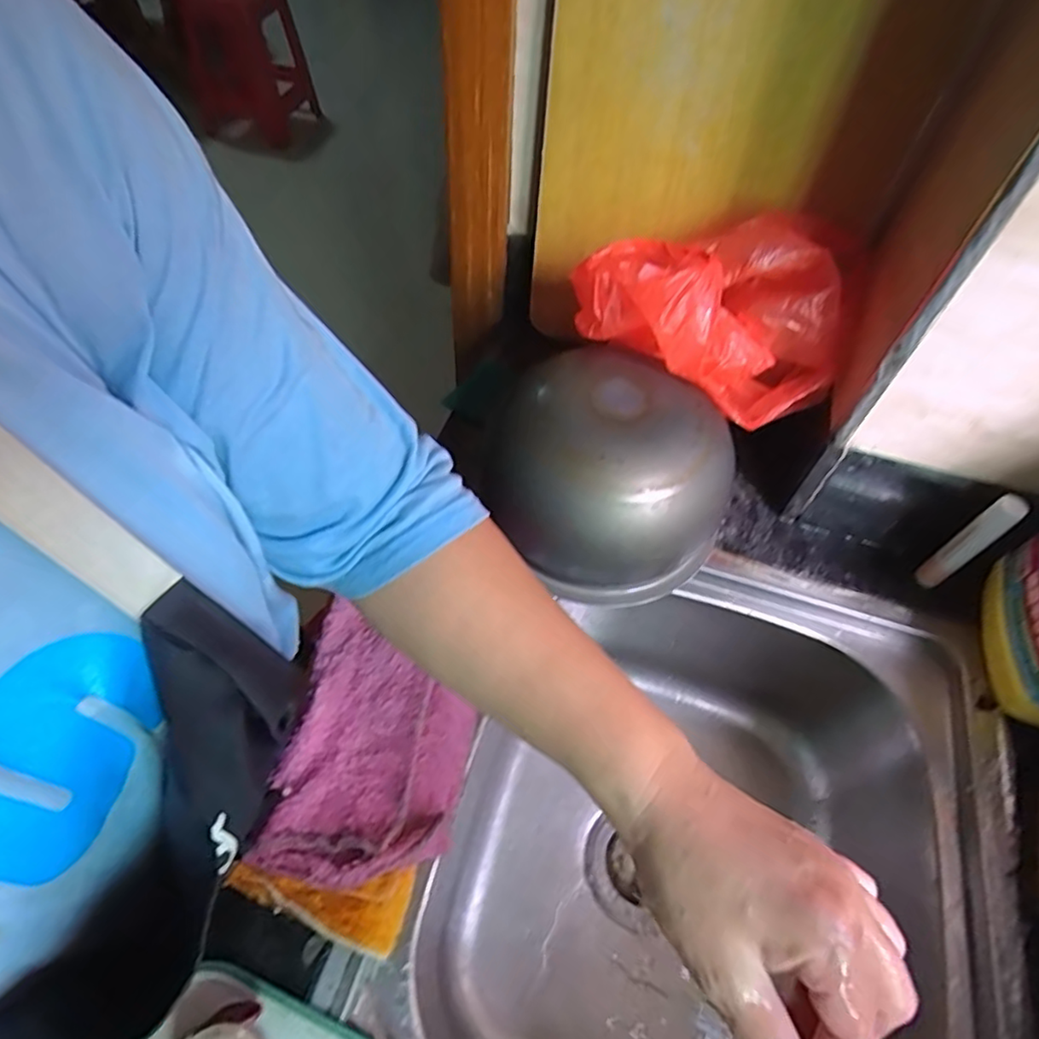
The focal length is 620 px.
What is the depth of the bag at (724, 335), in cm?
52.1
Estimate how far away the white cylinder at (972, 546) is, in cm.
52.6
